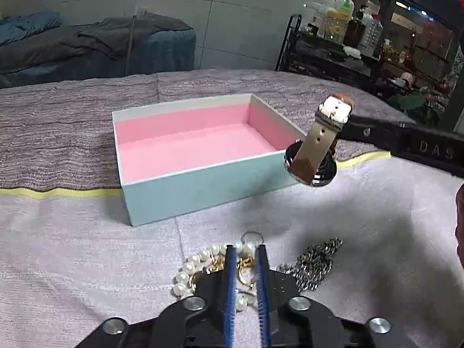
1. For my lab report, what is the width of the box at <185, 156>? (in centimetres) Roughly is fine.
21 cm or so.
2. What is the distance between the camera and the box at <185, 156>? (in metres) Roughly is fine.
Approximately 0.31 m.
